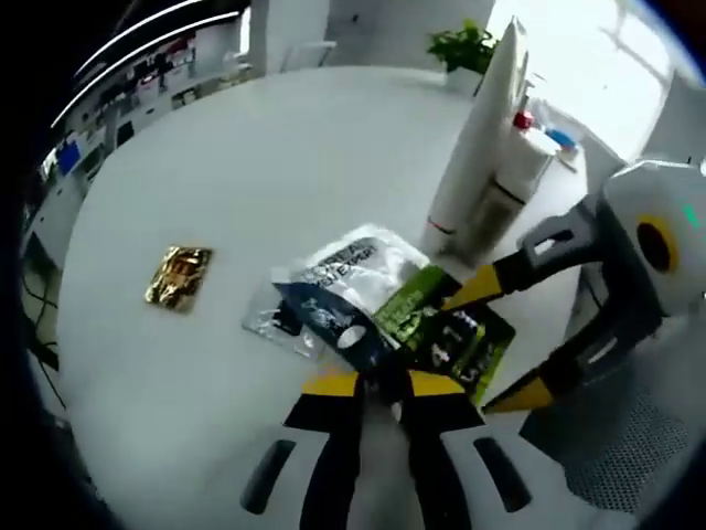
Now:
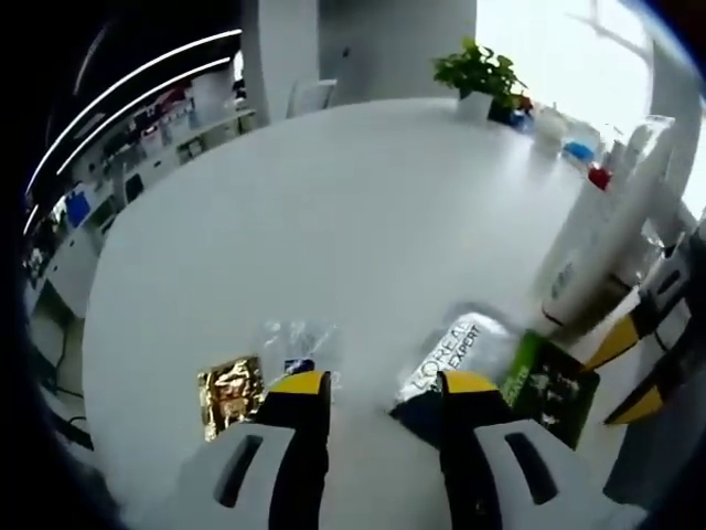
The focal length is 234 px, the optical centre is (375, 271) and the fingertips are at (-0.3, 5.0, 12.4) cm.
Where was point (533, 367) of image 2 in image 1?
[429, 295]
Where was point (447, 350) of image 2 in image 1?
[340, 259]
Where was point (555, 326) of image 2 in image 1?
[444, 236]
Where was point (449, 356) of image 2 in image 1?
[338, 265]
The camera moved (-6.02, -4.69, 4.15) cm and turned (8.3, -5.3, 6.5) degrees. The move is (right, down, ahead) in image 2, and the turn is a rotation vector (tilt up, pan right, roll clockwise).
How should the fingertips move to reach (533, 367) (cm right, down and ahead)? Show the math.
In image 1: (429, 295)
Lens distortion: too large to triangulate
Depth by eye ≈ 13.7 cm
Right of the camera ≈ 12.0 cm
Down from the camera ≈ 7.2 cm
Offset = (right, down, depth) - fingertips = (12.0, 7.2, 13.7) - (-0.3, 5.0, 12.4) = (12.3, 2.2, 1.3) cm
If I closed now, would that point be between the fingertips? no
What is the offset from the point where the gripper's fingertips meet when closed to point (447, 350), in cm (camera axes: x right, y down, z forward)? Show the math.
In image 1: (340, 259)
Lens distortion: small
Corrected for the turn = (340, 259) rotated by (-8.3, 5.3, -6.5) degrees = (363, 296)
Shift in x = 363 - 447 = -84 px
Pixels from centre = 363 - 375 = -12 px
Depth = (focal length · move right - pixels from centre · move ahead) / shift = (234 · (-6.02) - (-12) · 4.15) / (-84) = (-1408.68 - (-49.8)) / (-84) = -1358.88 / (-84) = 16.2 cm
Right of the camera ≈ 5.4 cm
Down from the camera ≈ 5.9 cm
Offset = (right, down, depth) - fingertips = (5.4, 5.9, 16.2) - (-0.3, 5.0, 12.4) = (5.7, 0.9, 3.8) cm
If I closed now, would that point be between the fingertips? no
